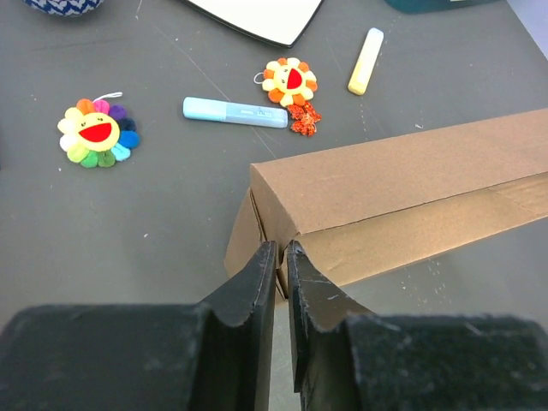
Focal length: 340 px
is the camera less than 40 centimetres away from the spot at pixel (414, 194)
yep

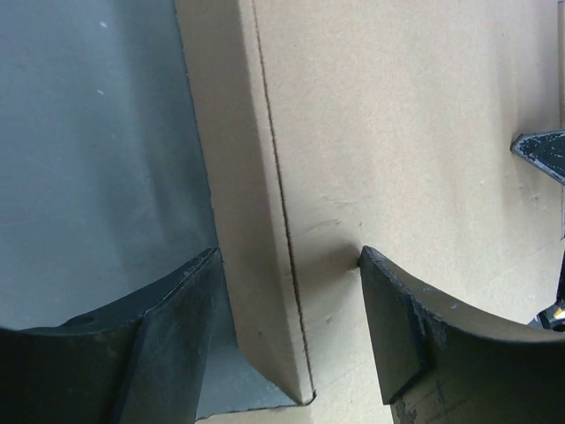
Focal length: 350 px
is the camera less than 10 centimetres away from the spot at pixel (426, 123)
nope

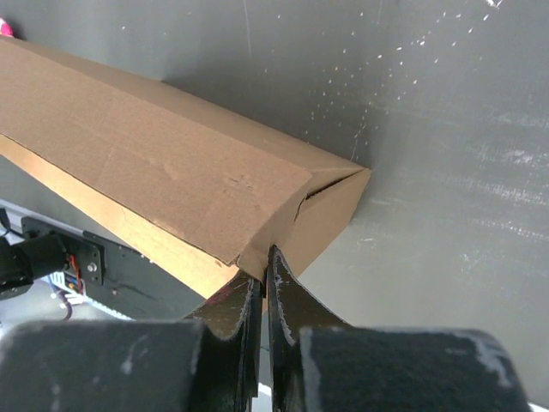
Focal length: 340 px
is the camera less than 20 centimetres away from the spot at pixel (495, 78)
nope

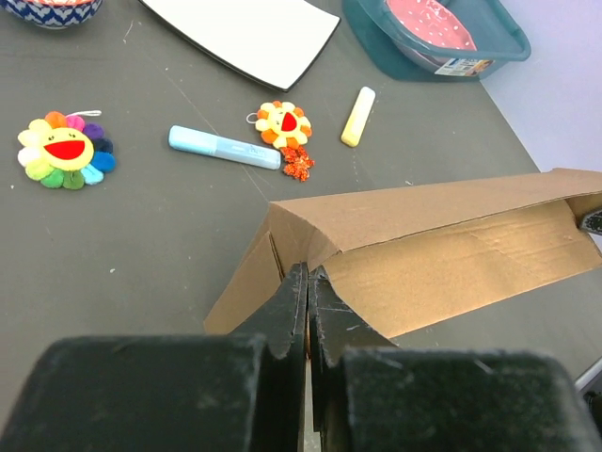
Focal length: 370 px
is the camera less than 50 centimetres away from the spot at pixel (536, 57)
nope

